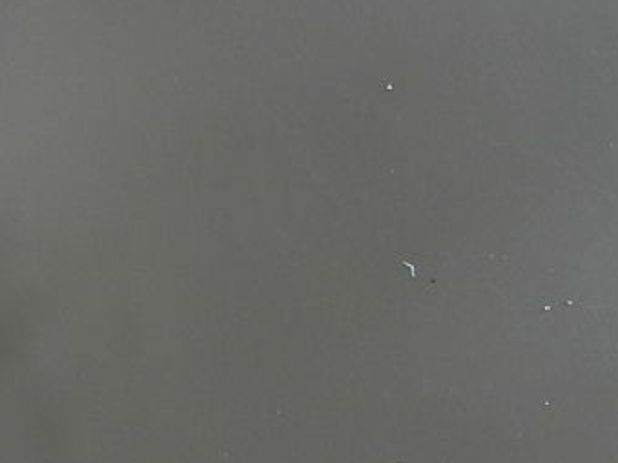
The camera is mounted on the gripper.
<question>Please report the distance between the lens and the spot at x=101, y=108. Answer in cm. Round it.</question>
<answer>The spot at x=101, y=108 sits about 41 centimeters away.</answer>
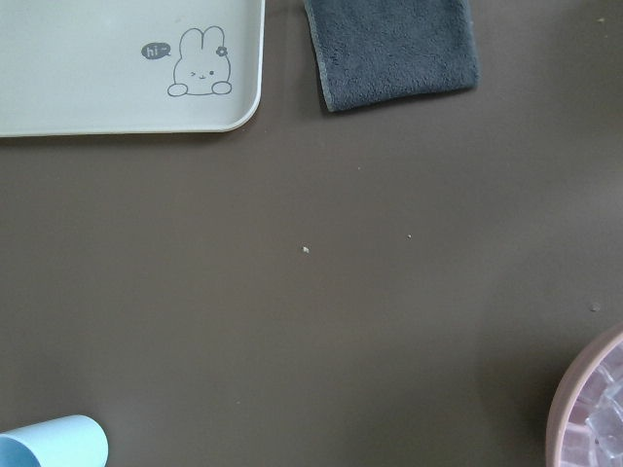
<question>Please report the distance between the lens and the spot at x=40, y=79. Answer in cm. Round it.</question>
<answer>The spot at x=40, y=79 sits about 43 centimeters away.</answer>
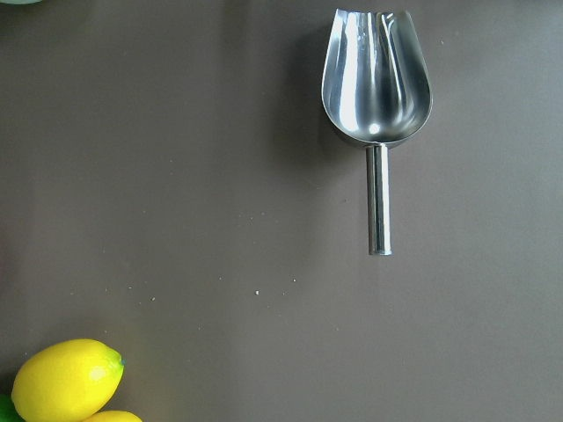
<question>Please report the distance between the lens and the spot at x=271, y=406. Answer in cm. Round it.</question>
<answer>The spot at x=271, y=406 sits about 38 centimeters away.</answer>
